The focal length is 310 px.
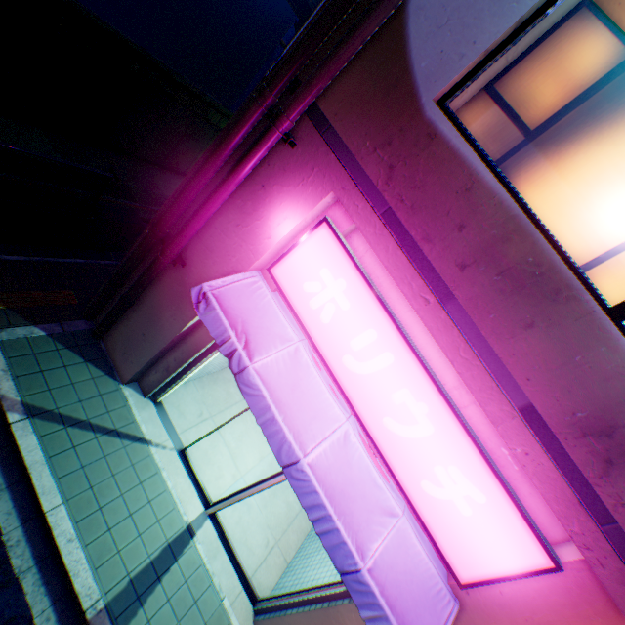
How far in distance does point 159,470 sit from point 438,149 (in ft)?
21.8

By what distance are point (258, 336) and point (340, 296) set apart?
50.2 inches

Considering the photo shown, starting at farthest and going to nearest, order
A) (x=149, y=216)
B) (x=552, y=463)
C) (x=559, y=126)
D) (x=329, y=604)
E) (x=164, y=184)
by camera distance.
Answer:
(x=164, y=184)
(x=149, y=216)
(x=329, y=604)
(x=559, y=126)
(x=552, y=463)

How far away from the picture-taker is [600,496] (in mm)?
2938

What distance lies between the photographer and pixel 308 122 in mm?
3879

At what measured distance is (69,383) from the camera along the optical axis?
5426mm

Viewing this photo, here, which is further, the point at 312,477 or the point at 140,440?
the point at 140,440

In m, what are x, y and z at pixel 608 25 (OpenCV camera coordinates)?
(2.90, -2.81, 3.06)

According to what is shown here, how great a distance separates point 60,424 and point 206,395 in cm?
287

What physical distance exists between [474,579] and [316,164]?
206 inches

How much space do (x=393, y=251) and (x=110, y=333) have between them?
560cm

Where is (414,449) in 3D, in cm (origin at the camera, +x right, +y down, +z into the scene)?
(123, 165, 376)

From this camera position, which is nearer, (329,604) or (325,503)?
(325,503)

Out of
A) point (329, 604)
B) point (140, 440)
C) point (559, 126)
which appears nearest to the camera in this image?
point (559, 126)

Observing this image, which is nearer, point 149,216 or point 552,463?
point 552,463

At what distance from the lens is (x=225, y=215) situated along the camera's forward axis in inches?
181

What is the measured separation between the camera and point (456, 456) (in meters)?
3.55

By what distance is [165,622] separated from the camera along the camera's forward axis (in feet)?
15.2

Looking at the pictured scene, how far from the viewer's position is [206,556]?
18.2 ft

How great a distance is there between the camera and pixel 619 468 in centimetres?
286

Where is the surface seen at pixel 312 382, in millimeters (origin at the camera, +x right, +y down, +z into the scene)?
(7, 966, 4324)

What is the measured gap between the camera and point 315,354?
4.62 meters

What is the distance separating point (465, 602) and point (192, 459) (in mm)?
4994
